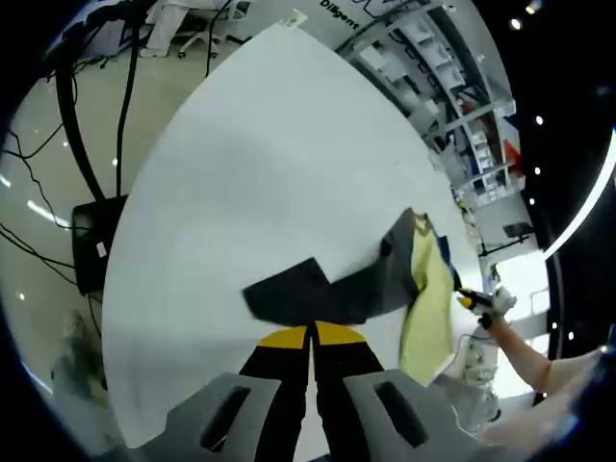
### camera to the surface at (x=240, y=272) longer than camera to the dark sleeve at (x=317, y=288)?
no

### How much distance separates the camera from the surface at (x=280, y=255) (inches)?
7.5 in

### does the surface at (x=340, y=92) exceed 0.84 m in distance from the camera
no

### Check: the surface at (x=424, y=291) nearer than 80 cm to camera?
yes

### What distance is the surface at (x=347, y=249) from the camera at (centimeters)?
24.8 cm

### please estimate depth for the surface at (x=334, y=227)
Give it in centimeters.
24.7 cm

